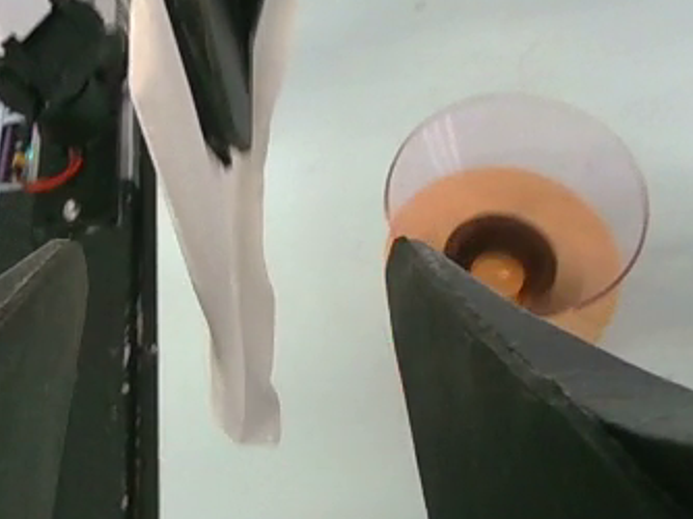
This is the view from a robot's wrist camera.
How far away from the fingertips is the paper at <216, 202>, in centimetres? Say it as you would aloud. Three centimetres.
